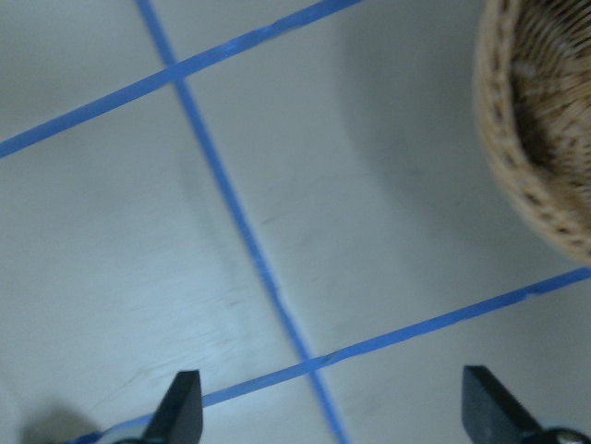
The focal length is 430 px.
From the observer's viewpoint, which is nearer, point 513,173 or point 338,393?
point 513,173

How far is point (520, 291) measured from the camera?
31.6 centimetres

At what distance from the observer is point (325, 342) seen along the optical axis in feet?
1.085

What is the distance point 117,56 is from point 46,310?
0.656ft

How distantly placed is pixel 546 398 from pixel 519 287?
9.7 centimetres

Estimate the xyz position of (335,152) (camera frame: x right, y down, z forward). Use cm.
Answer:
(2.7, -4.9, 29.9)

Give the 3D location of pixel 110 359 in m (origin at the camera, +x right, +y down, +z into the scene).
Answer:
(-0.149, 0.109, 0.341)

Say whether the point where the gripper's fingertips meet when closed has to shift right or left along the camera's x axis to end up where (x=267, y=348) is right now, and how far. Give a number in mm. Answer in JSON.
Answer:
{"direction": "left", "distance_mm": 35}

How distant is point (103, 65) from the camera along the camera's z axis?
29.3 cm

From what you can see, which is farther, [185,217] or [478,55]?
[185,217]

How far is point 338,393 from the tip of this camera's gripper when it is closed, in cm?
19.7

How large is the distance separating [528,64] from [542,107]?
29 millimetres

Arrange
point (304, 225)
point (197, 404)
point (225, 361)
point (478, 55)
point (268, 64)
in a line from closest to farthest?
1. point (197, 404)
2. point (478, 55)
3. point (268, 64)
4. point (304, 225)
5. point (225, 361)

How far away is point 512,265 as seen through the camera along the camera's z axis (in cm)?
31.1

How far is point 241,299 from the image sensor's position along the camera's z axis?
0.325 m

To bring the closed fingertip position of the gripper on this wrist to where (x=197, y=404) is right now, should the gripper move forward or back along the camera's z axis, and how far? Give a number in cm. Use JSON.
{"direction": "back", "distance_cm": 2.1}

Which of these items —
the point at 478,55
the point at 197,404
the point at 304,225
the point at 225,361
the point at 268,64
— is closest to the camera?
the point at 197,404

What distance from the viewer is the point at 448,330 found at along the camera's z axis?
324 millimetres

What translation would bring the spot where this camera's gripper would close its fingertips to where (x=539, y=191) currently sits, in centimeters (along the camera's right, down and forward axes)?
(11.9, -7.4, 7.0)

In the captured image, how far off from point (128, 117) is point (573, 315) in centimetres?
35.4

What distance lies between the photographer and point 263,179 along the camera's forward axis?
305mm

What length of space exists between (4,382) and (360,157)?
339mm

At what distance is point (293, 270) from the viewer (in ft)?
1.046

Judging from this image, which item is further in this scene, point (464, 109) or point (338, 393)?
point (338, 393)

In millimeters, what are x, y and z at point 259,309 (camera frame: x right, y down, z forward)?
(-29, 66, 327)

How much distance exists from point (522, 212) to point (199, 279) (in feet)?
0.726

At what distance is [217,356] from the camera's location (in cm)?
33.7
